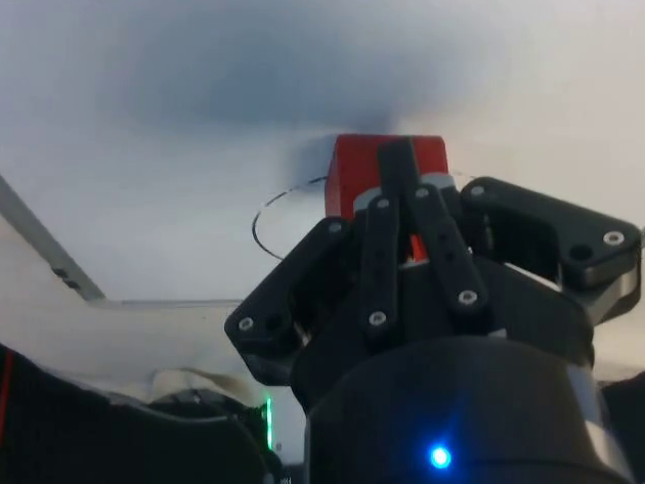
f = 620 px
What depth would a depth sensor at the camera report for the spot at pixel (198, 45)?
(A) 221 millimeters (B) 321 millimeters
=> A
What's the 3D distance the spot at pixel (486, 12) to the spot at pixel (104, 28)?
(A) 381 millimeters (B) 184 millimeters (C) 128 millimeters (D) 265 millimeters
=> C
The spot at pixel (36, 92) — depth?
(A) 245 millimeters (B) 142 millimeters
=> A
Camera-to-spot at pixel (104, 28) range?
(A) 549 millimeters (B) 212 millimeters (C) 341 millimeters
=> B
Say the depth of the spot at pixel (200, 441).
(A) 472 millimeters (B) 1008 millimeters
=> B
